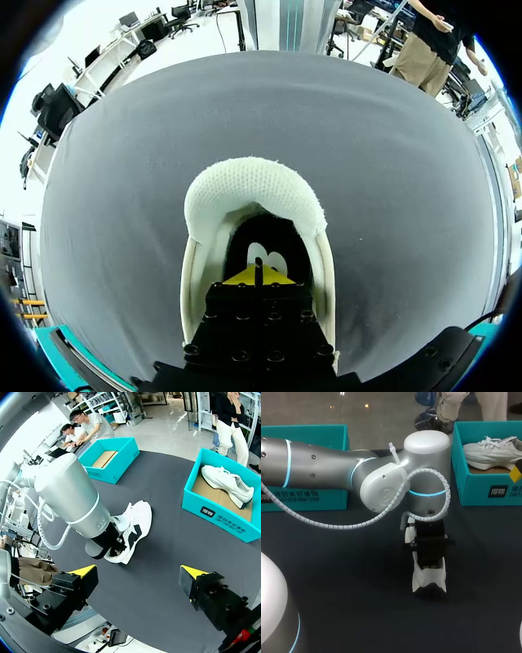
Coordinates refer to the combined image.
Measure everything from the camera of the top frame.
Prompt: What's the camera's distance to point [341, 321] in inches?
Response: around 5.0 inches

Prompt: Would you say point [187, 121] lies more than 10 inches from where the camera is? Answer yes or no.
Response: no

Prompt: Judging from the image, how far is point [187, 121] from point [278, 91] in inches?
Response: around 5.1 inches

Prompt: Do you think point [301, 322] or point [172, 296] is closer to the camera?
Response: point [301, 322]

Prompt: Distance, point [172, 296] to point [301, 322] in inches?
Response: around 5.6 inches

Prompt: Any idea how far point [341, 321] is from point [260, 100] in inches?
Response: around 10.8 inches

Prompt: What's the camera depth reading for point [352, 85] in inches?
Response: around 8.2 inches

